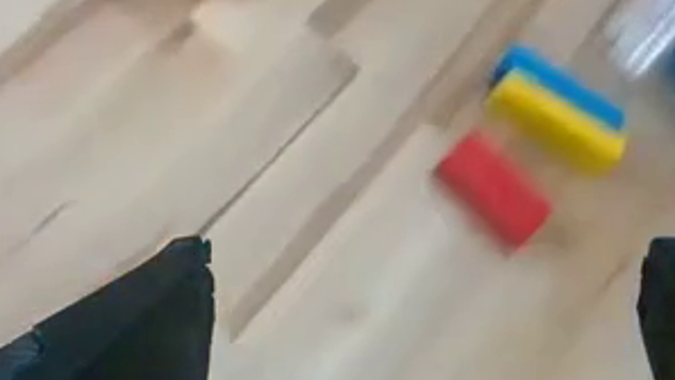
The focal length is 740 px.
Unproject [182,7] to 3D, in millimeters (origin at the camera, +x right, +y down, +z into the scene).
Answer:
(-83, -98, 394)

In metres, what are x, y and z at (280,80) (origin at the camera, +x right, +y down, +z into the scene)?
(-0.030, -0.059, 0.392)

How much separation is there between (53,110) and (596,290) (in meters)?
0.293

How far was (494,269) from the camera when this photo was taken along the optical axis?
383 mm

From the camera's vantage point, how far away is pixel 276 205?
367 millimetres

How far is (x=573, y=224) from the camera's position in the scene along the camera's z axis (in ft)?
1.325

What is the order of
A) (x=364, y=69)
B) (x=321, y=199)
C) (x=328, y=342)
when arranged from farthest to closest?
(x=364, y=69), (x=321, y=199), (x=328, y=342)

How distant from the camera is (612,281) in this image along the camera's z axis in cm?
39.8

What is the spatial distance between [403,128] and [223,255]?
12.0cm

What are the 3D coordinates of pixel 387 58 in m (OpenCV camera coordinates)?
(0.029, -0.075, 0.414)

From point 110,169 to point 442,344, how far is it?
0.180 m

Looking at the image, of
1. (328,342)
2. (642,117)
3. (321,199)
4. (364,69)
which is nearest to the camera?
(328,342)

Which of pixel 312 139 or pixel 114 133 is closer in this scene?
pixel 114 133

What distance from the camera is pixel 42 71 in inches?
14.28

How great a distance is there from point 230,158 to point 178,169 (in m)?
0.026

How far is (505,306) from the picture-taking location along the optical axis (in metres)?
0.377

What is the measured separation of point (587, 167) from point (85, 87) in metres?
0.272

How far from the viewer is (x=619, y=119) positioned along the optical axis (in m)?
0.407

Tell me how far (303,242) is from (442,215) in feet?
0.250

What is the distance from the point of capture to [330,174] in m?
0.380

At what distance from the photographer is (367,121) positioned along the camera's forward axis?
396 millimetres

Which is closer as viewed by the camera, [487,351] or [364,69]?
[487,351]

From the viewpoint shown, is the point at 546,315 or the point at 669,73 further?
the point at 669,73
